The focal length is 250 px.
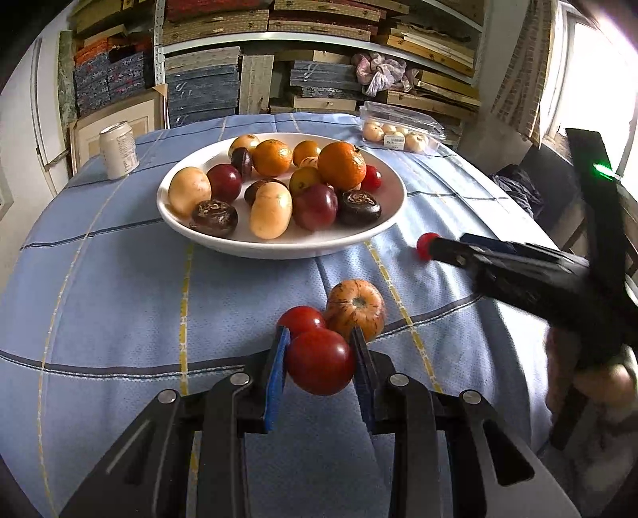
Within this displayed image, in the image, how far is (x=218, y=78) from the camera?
2.839 feet

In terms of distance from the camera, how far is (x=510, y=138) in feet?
3.22

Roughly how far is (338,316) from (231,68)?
134.0 cm

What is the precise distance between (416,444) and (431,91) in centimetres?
155.6

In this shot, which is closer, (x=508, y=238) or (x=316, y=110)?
(x=508, y=238)

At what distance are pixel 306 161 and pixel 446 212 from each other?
0.605ft

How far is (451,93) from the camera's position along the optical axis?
102.0 centimetres

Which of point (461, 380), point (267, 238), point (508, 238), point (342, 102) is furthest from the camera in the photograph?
point (342, 102)

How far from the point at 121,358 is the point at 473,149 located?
190.1 cm

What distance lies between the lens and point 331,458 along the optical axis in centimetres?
10.4

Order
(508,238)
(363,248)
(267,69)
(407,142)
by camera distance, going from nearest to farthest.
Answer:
(363,248)
(508,238)
(407,142)
(267,69)

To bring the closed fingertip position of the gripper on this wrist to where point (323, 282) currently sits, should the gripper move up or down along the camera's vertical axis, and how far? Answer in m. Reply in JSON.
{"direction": "up", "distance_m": 0.026}

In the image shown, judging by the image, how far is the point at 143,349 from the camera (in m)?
0.13

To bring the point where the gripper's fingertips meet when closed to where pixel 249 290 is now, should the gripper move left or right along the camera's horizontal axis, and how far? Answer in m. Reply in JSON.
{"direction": "left", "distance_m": 0.051}

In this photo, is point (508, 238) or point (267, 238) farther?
point (508, 238)

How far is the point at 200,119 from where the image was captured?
3.293 feet

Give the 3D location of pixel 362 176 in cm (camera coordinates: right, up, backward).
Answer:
(3.8, 8.5, -20.6)

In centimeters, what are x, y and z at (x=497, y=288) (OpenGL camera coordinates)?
(9.0, -0.8, -10.0)

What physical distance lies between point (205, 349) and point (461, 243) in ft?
0.61

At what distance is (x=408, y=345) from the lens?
0.514 ft

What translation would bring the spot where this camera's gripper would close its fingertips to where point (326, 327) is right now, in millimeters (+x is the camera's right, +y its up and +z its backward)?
(4, 3, -9)

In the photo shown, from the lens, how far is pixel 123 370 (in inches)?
4.54

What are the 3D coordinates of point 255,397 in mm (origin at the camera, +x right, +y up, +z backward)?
(-21, -41, -70)

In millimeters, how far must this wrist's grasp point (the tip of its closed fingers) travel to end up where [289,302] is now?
47

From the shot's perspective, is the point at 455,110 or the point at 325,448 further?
the point at 455,110

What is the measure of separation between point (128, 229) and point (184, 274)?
11.3 centimetres

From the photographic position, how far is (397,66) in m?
0.95
